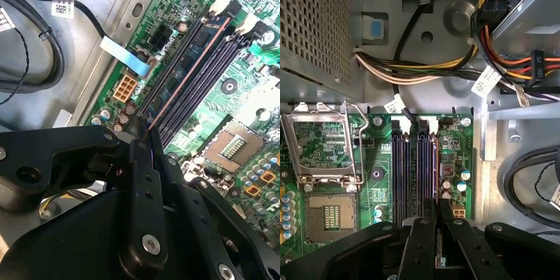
Between the spot at pixel <41, 20> and the spot at pixel <56, 154>, what's the distance in m? -> Approximately 0.118 meters.
Which of these is closer to the viewer: the spot at pixel <56, 154> or the spot at pixel <275, 35>? -> It's the spot at pixel <56, 154>.
Check which of the spot at pixel <41, 20> and the spot at pixel <66, 147> is farther from the camera. -> Farther: the spot at pixel <41, 20>
Which one's nearer, the spot at pixel <212, 40> or the spot at pixel <218, 105>? -> That's the spot at pixel <212, 40>.
How far off is the thin green ram stick at <185, 72> from whoever took this picture in m? -> I'd estimate 0.162 meters.
I need to know: is the spot at pixel <277, 15> over 0.1 meters from the camera? Answer yes or no. -> Yes.
How far is the spot at pixel <218, 105> to the spot at pixel <277, 15> in m? -> Roughly 0.068 meters in a straight line.
